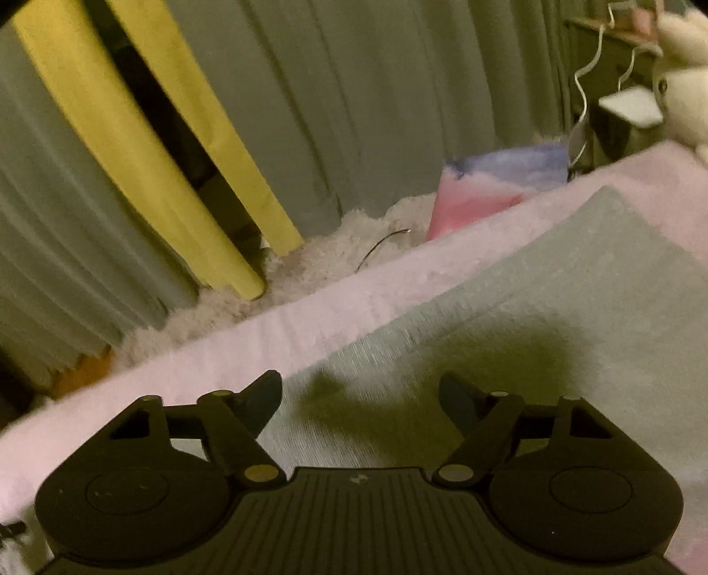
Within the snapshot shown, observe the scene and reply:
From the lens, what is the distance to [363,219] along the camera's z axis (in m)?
0.945

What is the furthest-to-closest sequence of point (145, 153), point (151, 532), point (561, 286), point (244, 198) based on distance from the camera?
point (244, 198) > point (145, 153) > point (561, 286) > point (151, 532)

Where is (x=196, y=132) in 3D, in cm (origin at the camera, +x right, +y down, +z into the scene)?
(-41.0, -40.8, 67.4)

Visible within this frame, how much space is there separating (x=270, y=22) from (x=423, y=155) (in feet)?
1.767

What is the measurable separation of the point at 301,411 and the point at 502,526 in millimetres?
137

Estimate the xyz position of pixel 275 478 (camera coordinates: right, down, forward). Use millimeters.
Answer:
(-16, 35, 55)

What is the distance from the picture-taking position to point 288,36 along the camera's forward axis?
22.28 inches

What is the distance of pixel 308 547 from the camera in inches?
1.51

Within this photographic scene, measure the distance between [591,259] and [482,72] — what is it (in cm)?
77.5

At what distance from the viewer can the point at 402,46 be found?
615 mm

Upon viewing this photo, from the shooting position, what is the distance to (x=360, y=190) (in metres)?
0.893

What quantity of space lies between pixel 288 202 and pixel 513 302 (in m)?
0.799

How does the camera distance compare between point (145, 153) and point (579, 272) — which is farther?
point (145, 153)

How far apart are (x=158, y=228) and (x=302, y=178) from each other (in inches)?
16.47

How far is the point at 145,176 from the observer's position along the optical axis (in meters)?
0.629

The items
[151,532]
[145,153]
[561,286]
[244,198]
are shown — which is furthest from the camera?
[244,198]

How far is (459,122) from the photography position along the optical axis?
0.772 m

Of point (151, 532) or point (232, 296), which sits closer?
point (151, 532)

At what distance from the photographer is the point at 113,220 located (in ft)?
2.304

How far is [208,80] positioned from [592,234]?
805 millimetres

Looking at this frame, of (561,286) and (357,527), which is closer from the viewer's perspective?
(357,527)

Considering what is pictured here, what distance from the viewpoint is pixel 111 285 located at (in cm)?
80.9

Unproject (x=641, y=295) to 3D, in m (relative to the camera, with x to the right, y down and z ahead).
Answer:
(0.160, -0.001, 0.137)
